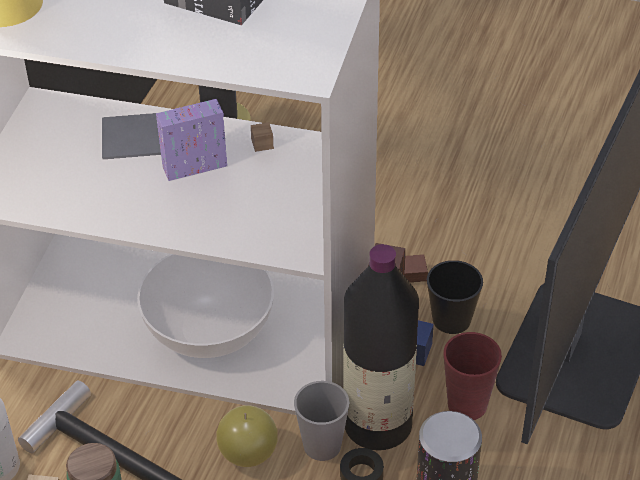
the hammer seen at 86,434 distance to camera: 1.78 m
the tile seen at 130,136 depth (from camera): 1.79 m
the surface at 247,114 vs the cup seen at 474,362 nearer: the cup seen at 474,362
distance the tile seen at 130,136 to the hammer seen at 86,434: 0.38 m
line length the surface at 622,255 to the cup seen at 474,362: 0.34 m
